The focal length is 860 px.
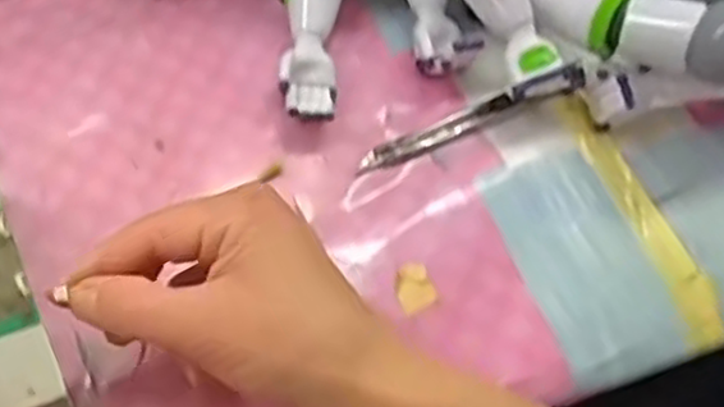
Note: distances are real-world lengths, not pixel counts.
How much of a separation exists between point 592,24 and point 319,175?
0.14 meters

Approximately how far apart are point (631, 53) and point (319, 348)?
23.9 cm

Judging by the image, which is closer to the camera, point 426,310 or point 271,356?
point 271,356

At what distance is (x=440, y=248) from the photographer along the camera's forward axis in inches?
15.85

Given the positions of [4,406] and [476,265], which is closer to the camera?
[4,406]

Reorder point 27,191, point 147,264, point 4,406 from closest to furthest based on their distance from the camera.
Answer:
point 4,406, point 147,264, point 27,191

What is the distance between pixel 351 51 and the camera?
1.497ft

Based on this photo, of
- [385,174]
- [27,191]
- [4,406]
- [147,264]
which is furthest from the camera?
[385,174]

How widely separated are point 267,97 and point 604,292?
0.17 meters

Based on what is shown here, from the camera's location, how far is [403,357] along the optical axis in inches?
11.47

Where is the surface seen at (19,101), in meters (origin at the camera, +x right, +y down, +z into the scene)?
(-0.165, -0.050, 0.396)

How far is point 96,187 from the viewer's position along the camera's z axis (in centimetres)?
38.4

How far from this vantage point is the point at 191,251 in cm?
30.2

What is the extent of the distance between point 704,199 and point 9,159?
32.6 centimetres

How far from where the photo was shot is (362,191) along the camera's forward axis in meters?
0.41

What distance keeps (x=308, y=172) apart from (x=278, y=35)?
82mm

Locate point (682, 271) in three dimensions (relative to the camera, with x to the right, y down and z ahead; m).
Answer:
(0.139, 0.031, 0.429)

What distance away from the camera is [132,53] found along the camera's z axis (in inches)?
16.72

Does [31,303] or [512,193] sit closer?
[31,303]

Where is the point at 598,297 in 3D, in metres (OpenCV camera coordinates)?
(0.099, 0.042, 0.409)

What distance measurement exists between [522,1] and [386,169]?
9.8cm

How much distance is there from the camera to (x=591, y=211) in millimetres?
433

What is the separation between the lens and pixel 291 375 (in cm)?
27.9
